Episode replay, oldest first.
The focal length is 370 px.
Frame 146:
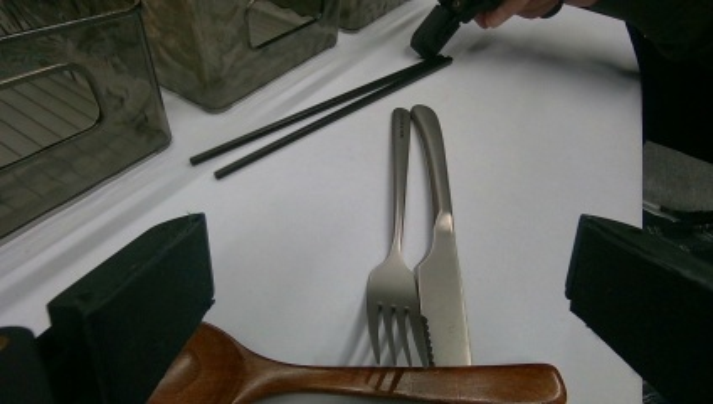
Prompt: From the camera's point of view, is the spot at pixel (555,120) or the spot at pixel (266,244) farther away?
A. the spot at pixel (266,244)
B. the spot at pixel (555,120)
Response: B

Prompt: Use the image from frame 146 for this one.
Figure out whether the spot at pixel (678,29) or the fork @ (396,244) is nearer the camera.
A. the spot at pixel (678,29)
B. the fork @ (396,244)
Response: B

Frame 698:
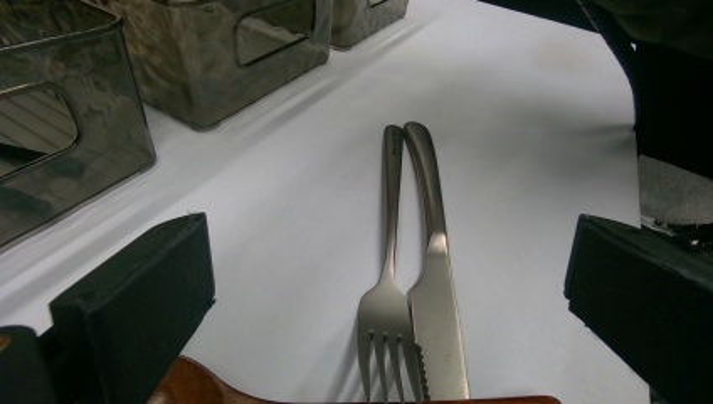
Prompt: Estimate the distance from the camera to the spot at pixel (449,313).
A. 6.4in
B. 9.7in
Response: A

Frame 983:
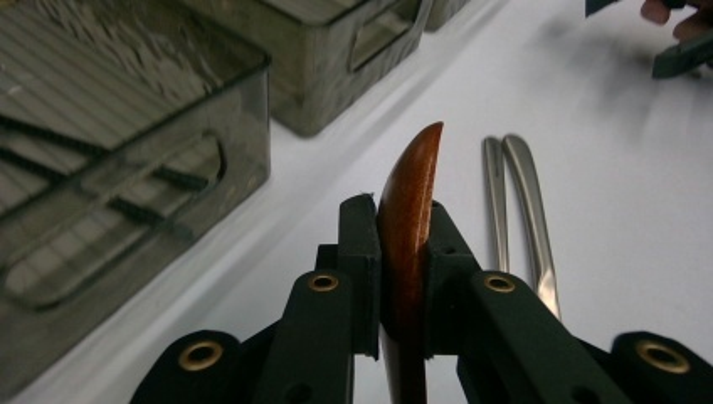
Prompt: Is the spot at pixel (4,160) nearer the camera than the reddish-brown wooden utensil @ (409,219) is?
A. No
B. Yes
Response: A

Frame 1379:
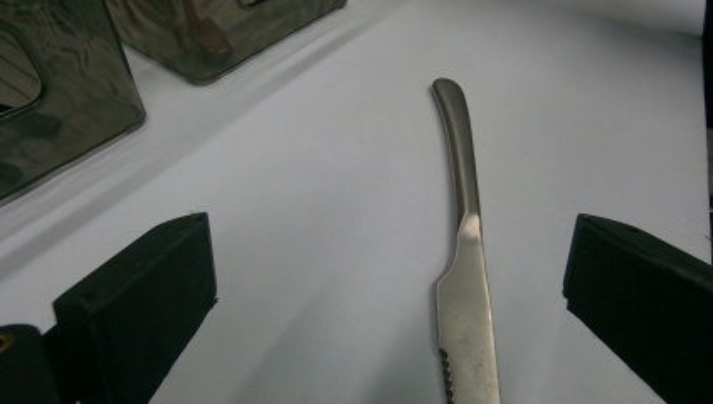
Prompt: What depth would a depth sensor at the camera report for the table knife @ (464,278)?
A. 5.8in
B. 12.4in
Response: A

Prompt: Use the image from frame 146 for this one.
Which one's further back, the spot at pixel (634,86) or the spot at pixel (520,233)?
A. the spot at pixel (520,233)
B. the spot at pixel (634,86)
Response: B

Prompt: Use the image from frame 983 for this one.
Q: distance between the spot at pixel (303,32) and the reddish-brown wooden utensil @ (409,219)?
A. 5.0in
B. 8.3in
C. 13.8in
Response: A

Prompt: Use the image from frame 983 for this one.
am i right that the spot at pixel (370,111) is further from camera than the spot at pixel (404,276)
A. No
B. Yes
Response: B

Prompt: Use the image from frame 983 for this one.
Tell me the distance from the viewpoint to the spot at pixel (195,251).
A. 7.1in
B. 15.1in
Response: A

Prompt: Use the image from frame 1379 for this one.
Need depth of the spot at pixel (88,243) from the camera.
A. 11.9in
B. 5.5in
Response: B

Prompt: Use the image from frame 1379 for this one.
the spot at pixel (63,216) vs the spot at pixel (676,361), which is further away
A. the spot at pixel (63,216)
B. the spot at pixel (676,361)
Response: A

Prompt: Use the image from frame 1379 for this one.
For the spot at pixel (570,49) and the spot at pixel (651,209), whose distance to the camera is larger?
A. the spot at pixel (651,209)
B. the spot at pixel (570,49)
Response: B

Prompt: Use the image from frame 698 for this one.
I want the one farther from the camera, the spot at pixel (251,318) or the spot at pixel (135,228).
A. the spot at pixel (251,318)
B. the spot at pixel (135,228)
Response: B

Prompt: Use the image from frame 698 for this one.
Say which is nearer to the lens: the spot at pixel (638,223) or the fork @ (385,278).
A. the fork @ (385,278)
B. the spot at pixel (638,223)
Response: A

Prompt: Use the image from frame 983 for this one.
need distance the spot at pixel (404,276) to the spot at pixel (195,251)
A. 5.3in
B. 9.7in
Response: A

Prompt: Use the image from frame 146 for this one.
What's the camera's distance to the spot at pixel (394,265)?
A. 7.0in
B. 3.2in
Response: A

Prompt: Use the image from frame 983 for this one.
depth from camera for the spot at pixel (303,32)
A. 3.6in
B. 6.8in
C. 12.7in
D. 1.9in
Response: B

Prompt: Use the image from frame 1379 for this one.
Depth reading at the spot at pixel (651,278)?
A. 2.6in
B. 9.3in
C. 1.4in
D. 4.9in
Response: A

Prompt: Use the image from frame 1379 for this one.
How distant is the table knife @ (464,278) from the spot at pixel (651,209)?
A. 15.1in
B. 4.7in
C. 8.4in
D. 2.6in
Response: B

